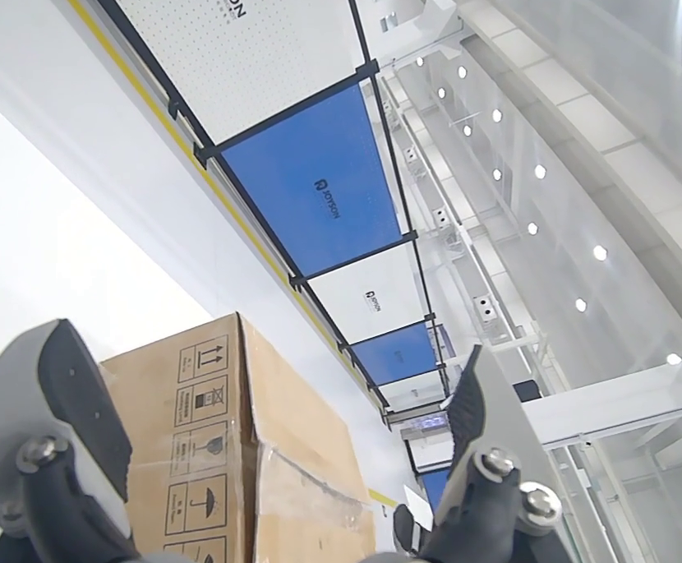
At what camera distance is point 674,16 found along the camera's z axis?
5.078m

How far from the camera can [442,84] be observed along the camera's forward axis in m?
8.509

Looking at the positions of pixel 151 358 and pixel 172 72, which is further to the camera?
pixel 172 72

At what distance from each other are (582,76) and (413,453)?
6.783 metres

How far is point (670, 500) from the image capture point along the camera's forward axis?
666.7cm

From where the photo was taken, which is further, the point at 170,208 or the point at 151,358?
the point at 170,208

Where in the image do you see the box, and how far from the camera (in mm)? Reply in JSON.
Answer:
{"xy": [234, 471], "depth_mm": 242}

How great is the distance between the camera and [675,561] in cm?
625.6

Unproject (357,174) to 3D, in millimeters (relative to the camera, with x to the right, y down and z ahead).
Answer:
(107, -730, 2862)

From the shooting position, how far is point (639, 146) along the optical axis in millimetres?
7178

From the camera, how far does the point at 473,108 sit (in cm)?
844.3

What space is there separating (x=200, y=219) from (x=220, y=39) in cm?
91.2

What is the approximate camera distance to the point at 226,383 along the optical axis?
0.943ft

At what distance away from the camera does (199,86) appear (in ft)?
7.145

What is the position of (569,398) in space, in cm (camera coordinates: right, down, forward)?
(362.6, 187.0, 659.4)

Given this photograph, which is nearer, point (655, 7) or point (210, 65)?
point (210, 65)

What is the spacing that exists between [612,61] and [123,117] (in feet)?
23.239

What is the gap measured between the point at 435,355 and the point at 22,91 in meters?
4.654
